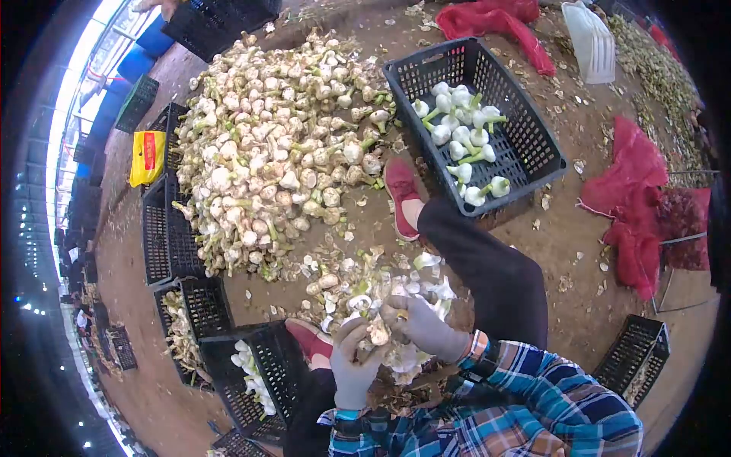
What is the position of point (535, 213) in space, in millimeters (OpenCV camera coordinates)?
(521, -68, 605)

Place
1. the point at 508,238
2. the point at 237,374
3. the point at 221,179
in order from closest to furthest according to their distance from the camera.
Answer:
the point at 221,179 < the point at 508,238 < the point at 237,374

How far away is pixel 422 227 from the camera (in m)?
0.55

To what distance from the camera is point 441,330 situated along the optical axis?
0.31 meters

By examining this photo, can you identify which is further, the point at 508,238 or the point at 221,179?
the point at 508,238

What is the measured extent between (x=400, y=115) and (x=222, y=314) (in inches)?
40.08

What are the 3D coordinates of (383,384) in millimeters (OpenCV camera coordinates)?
(43, 496, 664)

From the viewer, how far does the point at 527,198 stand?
609mm

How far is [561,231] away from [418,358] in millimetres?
602

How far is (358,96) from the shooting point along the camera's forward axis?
28.85 inches

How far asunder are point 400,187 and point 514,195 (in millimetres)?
296

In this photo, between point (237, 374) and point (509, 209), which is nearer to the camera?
point (509, 209)

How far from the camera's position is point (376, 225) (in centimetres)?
71.1

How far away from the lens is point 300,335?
637 mm

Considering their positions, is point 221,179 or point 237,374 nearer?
point 221,179

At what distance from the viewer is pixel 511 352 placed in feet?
0.93

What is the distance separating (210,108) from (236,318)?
0.81 metres

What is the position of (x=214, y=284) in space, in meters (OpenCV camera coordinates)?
(-0.662, 0.214, 0.821)

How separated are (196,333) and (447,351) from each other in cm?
83.3

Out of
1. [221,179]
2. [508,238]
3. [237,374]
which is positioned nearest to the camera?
[221,179]

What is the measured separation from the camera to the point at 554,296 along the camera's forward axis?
0.56 metres

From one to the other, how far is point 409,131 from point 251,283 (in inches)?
31.41

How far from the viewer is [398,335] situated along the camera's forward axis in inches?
13.67
